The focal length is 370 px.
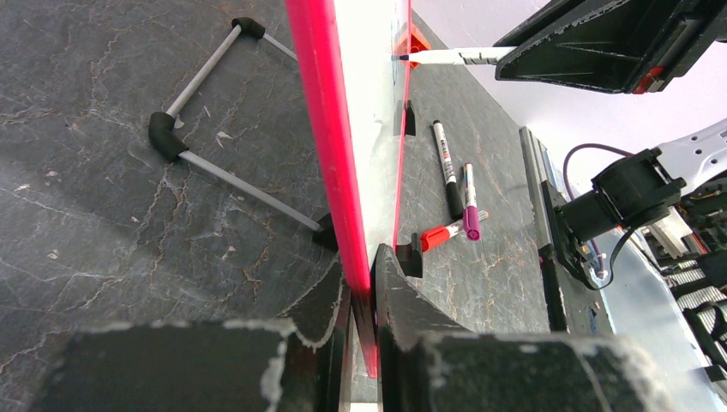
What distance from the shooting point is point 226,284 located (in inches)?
6.64

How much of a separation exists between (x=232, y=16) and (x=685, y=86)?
31.85 inches

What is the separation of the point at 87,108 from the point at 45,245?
0.07 meters

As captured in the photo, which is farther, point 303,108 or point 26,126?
point 303,108

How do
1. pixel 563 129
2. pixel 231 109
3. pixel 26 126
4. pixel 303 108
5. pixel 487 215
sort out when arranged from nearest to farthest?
pixel 26 126
pixel 231 109
pixel 303 108
pixel 487 215
pixel 563 129

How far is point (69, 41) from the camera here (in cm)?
17.8

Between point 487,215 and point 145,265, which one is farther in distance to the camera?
point 487,215

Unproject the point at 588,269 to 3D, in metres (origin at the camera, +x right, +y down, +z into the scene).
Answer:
(0.311, 0.088, 0.525)

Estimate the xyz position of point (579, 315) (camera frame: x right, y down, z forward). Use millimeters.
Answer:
(247, 126, 433)

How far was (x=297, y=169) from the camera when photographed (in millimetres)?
240

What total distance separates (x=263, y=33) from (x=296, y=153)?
0.11 metres

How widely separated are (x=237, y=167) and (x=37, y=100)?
0.286 feet

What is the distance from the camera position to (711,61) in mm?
655

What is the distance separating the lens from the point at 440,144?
0.40 metres

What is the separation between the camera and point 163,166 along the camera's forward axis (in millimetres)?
177

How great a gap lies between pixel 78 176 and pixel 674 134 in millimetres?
959

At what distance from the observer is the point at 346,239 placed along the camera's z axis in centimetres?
9.1

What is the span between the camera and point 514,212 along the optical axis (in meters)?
0.47

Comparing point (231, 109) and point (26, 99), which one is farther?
point (231, 109)

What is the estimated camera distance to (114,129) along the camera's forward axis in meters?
0.17

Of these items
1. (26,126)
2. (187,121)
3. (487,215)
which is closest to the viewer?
(26,126)

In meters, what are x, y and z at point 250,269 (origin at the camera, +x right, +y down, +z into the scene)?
(-0.058, 0.030, 0.181)

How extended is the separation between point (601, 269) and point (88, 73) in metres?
0.66
